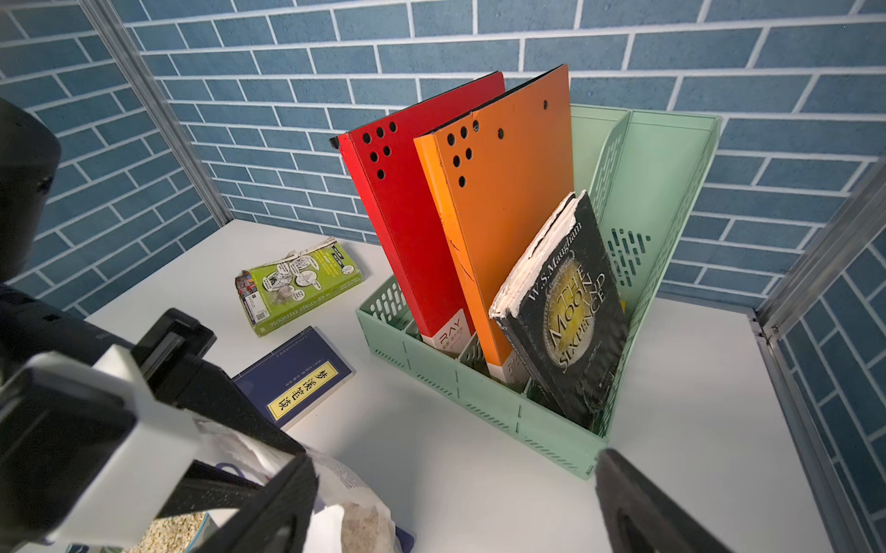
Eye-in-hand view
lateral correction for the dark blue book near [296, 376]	Left.
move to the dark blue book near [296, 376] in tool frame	Left by 22.6 cm, down by 22.9 cm, forward by 29.2 cm.
